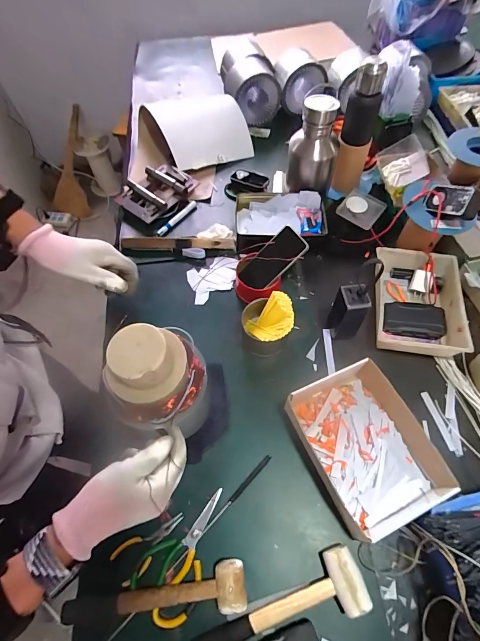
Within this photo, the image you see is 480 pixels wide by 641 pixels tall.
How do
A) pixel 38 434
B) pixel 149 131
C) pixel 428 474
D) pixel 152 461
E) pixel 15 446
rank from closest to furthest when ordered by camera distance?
1. pixel 152 461
2. pixel 15 446
3. pixel 38 434
4. pixel 428 474
5. pixel 149 131

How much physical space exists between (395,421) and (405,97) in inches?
33.30

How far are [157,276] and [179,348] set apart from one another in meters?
0.39

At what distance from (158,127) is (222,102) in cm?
20.8

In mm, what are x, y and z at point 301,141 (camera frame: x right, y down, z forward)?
(145, -425, 798)

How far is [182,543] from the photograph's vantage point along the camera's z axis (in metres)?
0.55

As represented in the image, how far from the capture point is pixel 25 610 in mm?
298

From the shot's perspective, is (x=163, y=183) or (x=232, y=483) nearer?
(x=232, y=483)

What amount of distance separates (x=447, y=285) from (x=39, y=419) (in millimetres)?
841

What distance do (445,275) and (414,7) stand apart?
1.03 metres

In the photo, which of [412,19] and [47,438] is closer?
[47,438]

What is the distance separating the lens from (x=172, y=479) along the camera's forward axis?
0.37 m

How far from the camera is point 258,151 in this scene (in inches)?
43.62

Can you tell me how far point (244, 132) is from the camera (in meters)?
1.02

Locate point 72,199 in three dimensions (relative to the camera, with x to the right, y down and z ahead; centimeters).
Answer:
(-105.3, -76.0, 210.6)

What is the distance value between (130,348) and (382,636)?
21.74 inches

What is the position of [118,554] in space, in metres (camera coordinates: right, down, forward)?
(-0.195, 0.376, 0.540)

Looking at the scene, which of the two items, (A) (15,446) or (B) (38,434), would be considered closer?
(A) (15,446)

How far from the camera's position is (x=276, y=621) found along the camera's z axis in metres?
0.48

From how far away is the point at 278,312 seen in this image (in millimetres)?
661

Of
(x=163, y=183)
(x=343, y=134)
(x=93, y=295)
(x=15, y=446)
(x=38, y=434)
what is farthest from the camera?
(x=93, y=295)

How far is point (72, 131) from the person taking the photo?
2014mm

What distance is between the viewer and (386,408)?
2.057ft
